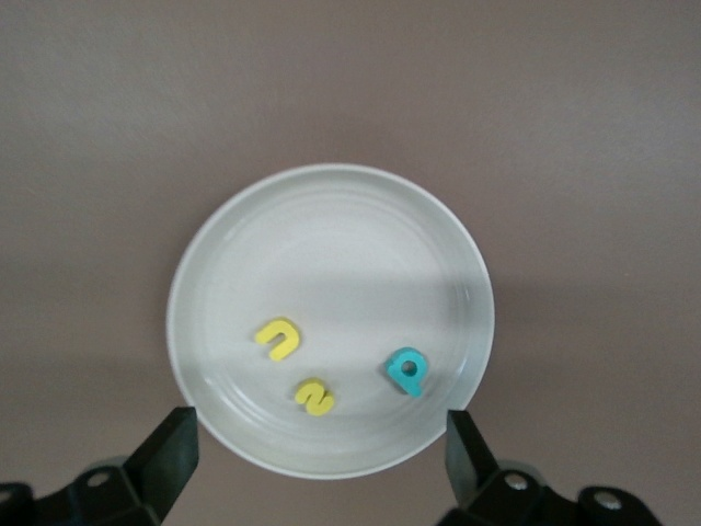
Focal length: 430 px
how far do I still have to push forward to be even with the beige plate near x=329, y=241
[centimetres] -> About 11.3 cm.
What up/down adjustment of the end effector, in its own frame, centers it on the beige plate in centimetres? -> Up by 6.2 cm.
